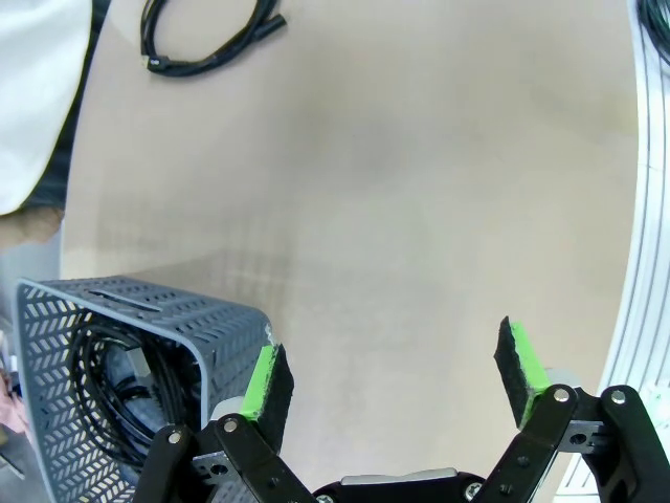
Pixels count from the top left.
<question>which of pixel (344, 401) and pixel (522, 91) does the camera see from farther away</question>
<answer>The more distant is pixel (344, 401).</answer>
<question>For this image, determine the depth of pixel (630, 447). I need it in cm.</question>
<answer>Maybe 6.3 cm.</answer>
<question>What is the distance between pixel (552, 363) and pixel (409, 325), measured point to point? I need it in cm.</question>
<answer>Close to 13.2 cm.</answer>
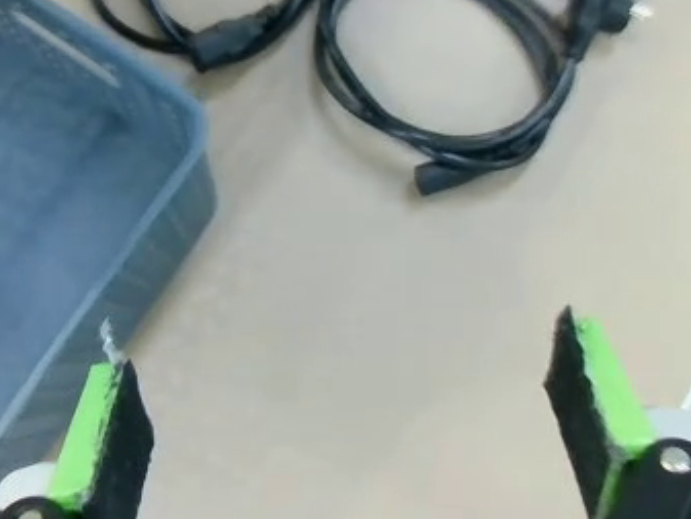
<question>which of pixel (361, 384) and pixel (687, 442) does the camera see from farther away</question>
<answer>The more distant is pixel (361, 384).</answer>
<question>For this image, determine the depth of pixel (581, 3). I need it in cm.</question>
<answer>Maybe 42.7 cm.</answer>
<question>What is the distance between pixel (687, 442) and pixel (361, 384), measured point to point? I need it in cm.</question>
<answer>Close to 32.7 cm.</answer>
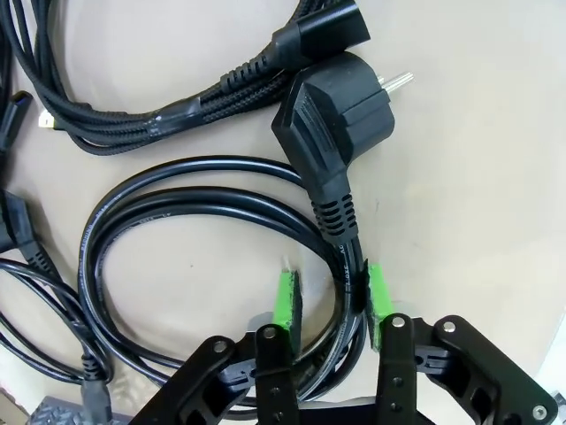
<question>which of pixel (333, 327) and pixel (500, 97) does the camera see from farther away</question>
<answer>The more distant is pixel (333, 327).</answer>
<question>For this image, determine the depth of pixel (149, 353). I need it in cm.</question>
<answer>Maybe 18.1 cm.</answer>
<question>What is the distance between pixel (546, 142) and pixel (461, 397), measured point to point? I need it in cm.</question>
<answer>Close to 13.7 cm.</answer>
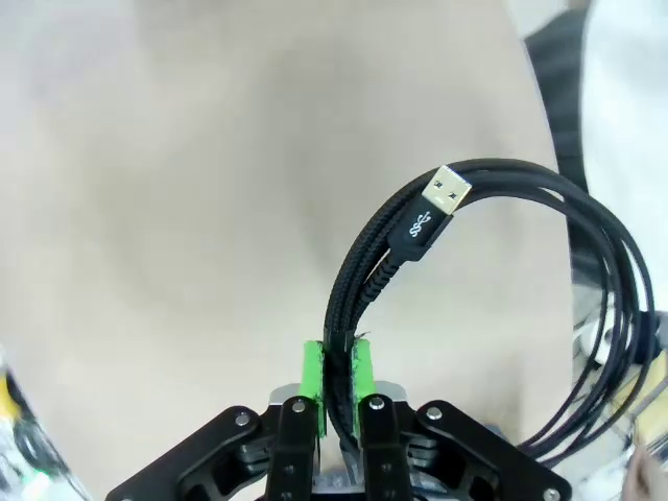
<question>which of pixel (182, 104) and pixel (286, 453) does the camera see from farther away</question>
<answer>The more distant is pixel (182, 104).</answer>
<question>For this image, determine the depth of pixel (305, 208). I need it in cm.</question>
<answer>Maybe 28.0 cm.</answer>
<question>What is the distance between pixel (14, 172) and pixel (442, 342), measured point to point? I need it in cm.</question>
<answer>Close to 42.4 cm.</answer>
